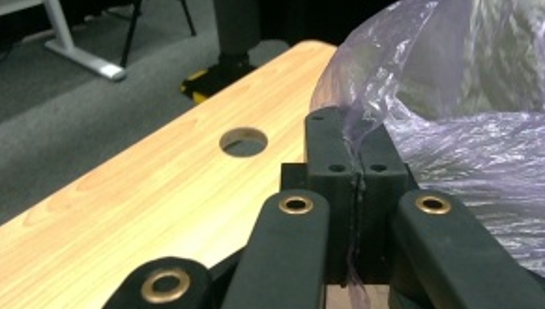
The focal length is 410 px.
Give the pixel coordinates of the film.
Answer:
[510,100]

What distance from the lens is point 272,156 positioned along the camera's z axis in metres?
0.41

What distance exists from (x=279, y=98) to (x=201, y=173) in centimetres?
15.2

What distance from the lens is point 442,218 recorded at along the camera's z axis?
6.9 centimetres

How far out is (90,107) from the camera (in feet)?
5.29

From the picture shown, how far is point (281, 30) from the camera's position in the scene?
5.022 ft

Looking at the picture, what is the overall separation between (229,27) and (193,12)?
1.00 metres

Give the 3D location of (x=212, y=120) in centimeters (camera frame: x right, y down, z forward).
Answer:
(-6.5, -3.8, 45.4)

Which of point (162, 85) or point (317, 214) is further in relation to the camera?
point (162, 85)

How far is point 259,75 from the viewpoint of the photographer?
1.732 feet

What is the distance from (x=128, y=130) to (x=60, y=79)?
50.4cm

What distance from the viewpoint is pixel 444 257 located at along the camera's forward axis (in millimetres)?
60

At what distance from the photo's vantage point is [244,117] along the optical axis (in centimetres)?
46.0

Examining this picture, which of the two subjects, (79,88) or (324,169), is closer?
(324,169)

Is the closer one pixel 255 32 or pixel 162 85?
pixel 255 32

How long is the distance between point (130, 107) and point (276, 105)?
1.27 metres

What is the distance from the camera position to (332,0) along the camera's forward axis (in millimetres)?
1316

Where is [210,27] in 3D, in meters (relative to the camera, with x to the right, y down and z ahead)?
(-0.332, -0.693, 2.205)
